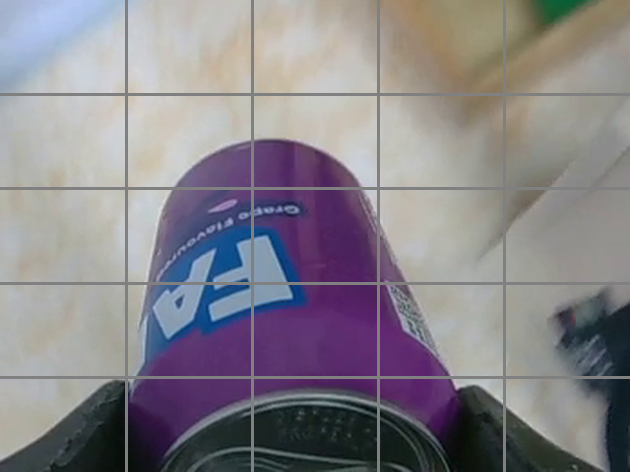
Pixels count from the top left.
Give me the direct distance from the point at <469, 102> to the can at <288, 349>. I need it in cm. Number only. 38.5
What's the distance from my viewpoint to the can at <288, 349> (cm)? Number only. 11.3
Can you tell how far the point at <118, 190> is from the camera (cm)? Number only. 54.3
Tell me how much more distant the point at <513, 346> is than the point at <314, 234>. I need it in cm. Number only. 33.8
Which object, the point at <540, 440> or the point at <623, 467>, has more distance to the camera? point at <623, 467>
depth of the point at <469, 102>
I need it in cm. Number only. 46.9
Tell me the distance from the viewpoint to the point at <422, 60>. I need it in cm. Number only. 51.1
